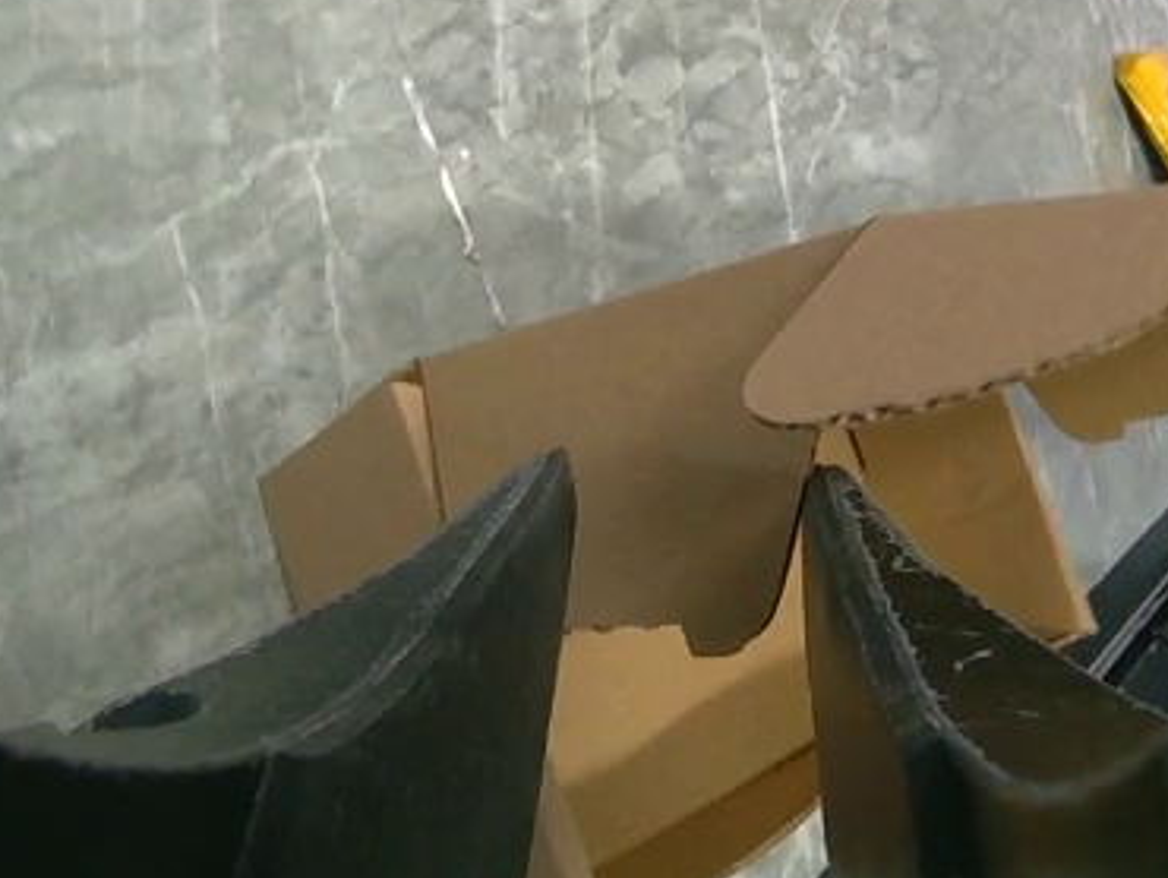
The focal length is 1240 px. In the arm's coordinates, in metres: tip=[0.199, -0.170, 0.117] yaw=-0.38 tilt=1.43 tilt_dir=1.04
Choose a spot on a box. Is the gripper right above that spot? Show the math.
Box: pixel (1027, 307)
Spot straight below the gripper: (587, 519)
Error right in the picture ~ 0.017 m
Error up in the picture ~ 0.017 m
Picture right, in the arm's axes = (cos(yaw), sin(yaw)) = (cos(-0.38), sin(-0.38)) = (0.929, -0.371)
Picture up, in the arm's axes = (-sin(yaw), cos(yaw)) = (0.371, 0.929)
Move = error right * picture right + error up * picture up = 0.017 * (0.929, -0.371) + 0.017 * (0.371, 0.929) = (0.022, 0.009) m
New position = tip + move = (0.199, -0.170) + (0.022, 0.009) = (0.221, -0.161) m
Length of the move = sqrt(0.022**2 + 0.009**2) = 0.024 m
Lined up (within 0.02 m)? 0.024 >= 0.02, so no
